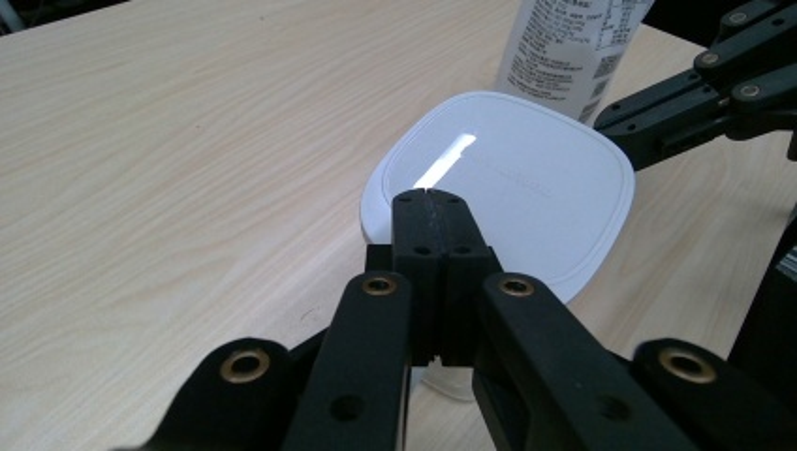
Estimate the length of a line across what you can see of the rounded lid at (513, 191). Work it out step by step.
True span ≈ 7.2 cm
Edges: (387, 153), (623, 224)
Span in pixels = √((623 - 387)² + (224 - 153)²) = 246 px
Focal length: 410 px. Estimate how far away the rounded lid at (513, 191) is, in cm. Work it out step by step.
Distance from the camera = focal length · true span / span in pixels = 410 · 7.2 / 246 = 12.0 cm
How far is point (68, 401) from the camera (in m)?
0.19
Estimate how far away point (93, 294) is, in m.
0.22
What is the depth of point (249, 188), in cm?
27.7
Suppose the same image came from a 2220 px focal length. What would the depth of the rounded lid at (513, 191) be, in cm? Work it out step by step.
Distance from the camera = focal length · true span / span in pixels = 2220 · 7.2 / 246 = 65.0 cm
